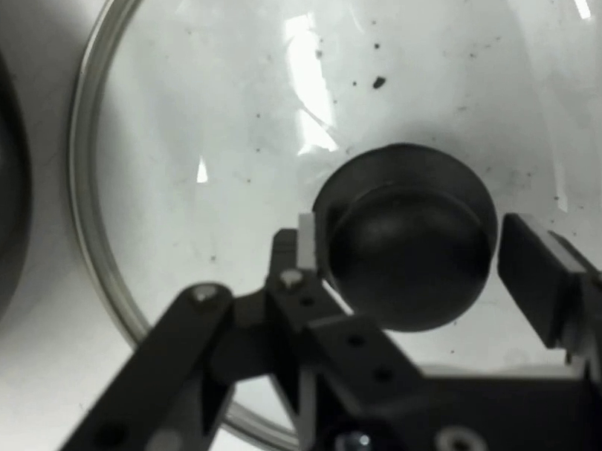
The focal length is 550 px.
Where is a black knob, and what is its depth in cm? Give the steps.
Location: (409, 273)
Edges: (397, 143), (417, 332)
Size in the image = √((417 − 397)² + (332 − 143)²) = 190 px
Physical size ≈ 5.8 cm
Depth = focal length × physical size / size in the image = 550 × 5.8 / 190 = 16.8 cm
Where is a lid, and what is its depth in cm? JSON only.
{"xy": [206, 80], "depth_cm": 19.9}
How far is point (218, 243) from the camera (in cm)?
21.9
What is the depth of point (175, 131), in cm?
20.6
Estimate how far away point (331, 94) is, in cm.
19.7
